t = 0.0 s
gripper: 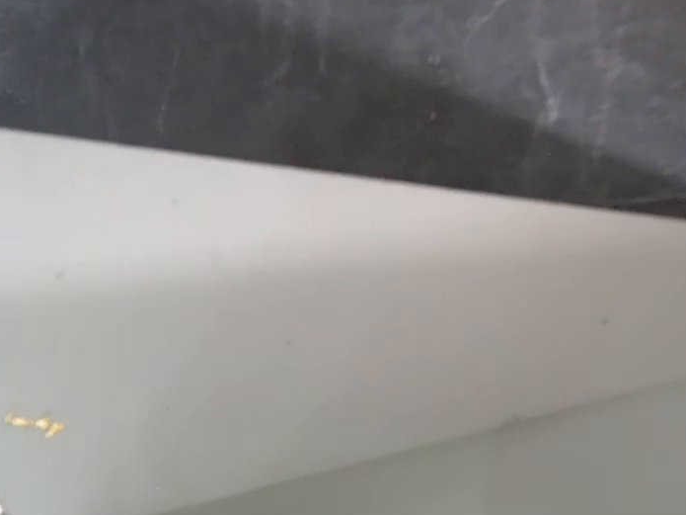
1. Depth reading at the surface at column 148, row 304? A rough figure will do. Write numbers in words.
Ninety-three millimetres.
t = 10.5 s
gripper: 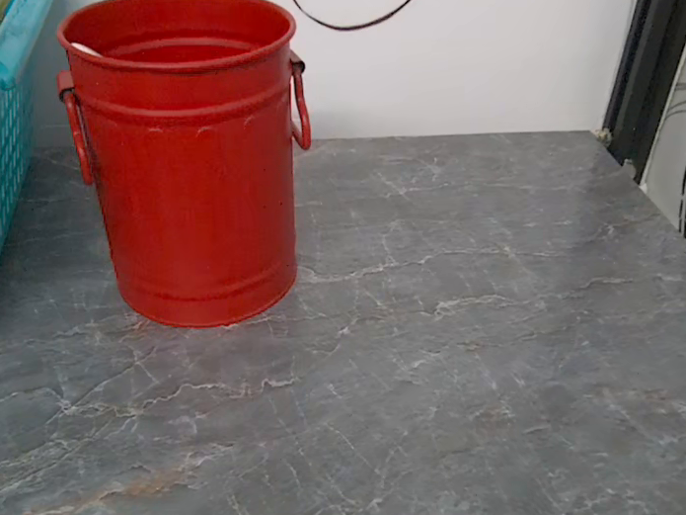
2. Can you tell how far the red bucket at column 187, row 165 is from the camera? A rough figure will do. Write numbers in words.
Two hundred seventy millimetres.
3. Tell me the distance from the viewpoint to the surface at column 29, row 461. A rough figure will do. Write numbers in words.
Two hundred forty-eight millimetres.
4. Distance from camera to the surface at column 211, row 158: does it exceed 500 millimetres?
No.
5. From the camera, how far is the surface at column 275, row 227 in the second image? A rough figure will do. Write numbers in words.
Three hundred ten millimetres.
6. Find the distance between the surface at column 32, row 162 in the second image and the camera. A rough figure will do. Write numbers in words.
Four hundred thirty-four millimetres.
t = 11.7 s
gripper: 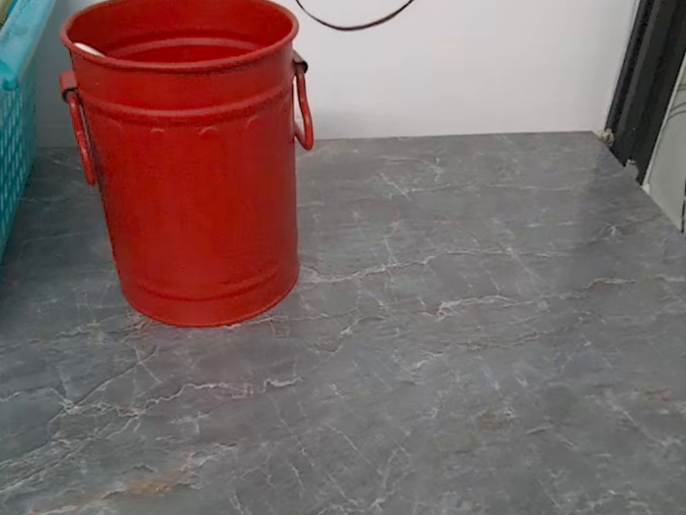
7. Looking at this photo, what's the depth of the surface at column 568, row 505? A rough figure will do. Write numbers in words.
Two hundred thirty-eight millimetres.
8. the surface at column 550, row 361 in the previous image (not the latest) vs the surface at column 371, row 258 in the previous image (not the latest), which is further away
The surface at column 371, row 258 in the previous image (not the latest).
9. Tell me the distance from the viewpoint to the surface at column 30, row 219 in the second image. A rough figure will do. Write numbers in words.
Three hundred eighty-one millimetres.
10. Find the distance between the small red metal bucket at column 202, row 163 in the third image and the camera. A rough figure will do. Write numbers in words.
Two hundred seventy millimetres.
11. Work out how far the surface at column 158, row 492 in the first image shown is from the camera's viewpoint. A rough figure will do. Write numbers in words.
Ninety-four millimetres.
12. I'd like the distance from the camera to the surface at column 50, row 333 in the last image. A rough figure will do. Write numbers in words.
Three hundred seven millimetres.
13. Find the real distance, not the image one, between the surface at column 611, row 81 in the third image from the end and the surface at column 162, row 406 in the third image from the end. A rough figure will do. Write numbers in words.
Seventy-nine millimetres.
